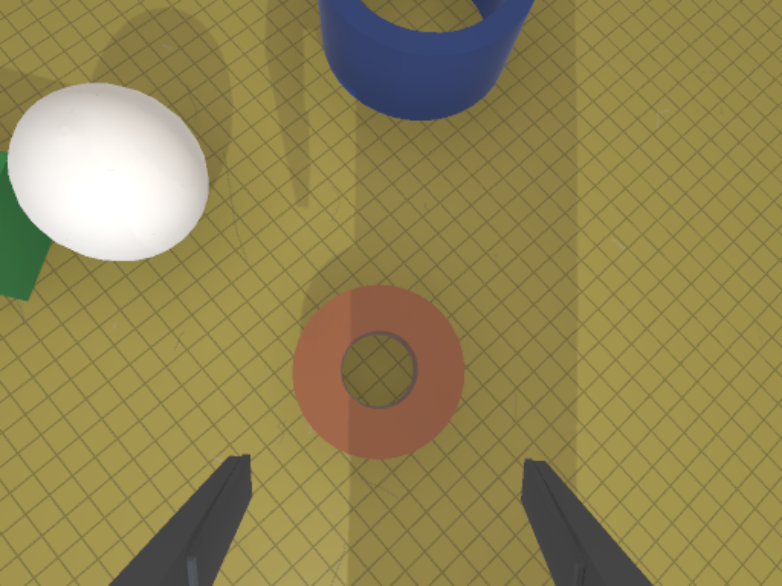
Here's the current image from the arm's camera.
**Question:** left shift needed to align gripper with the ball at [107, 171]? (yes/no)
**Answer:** yes

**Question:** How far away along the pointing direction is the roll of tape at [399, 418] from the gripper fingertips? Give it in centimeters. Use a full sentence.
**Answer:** In the gripper's forward direction, the gap from the tips to the roll of tape at [399, 418] measures 6.7 cm.

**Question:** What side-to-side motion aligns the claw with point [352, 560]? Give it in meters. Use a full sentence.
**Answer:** The left-right offset of point [352, 560] with respect to the end effector is 0.015 m to the left.

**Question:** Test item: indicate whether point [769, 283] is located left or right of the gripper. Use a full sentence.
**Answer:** To center on point [769, 283], the arm must translate right.

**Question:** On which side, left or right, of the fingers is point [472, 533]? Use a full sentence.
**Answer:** Relative to the end effector, point [472, 533] falls on the right.

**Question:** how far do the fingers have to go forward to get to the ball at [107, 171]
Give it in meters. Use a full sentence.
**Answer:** The along-axis distance from the fingertips to the ball at [107, 171] works out to 0.054 m.

